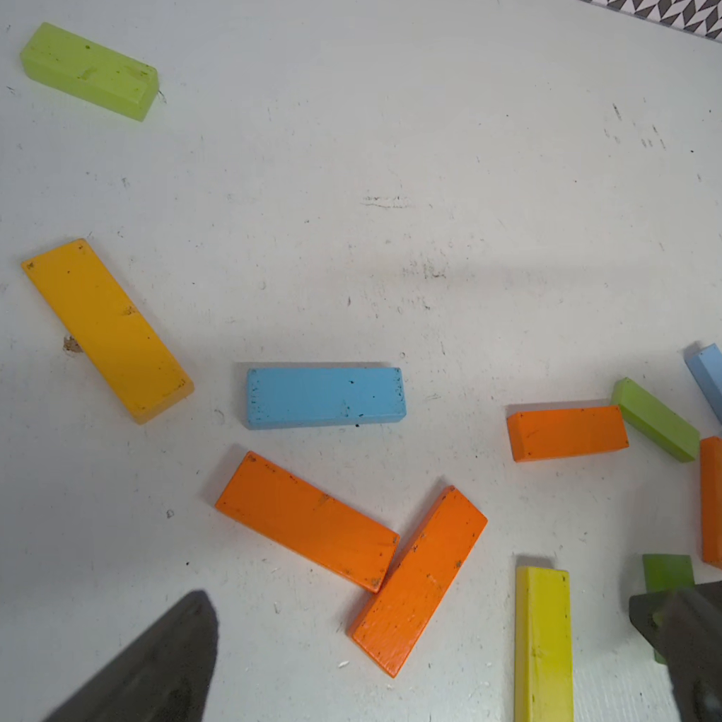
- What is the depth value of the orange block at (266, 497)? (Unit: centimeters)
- Estimated at 23.5 cm.
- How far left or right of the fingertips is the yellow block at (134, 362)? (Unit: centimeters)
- About 14.1 cm to the left, I think.
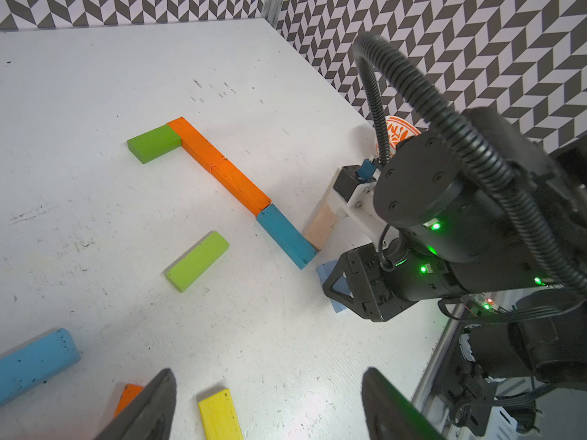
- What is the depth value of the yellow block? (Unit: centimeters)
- Estimated at 21.5 cm.
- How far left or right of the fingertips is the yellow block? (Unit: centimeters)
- About 3.5 cm to the left, I think.
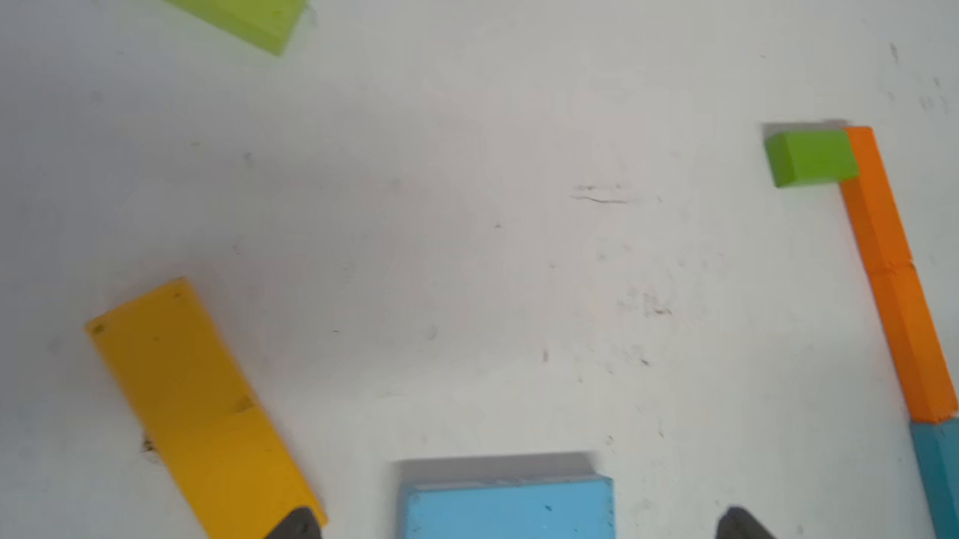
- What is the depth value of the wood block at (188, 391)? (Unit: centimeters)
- Estimated at 16.3 cm.
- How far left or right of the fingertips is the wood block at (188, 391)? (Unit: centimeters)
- About 9.9 cm to the left, I think.
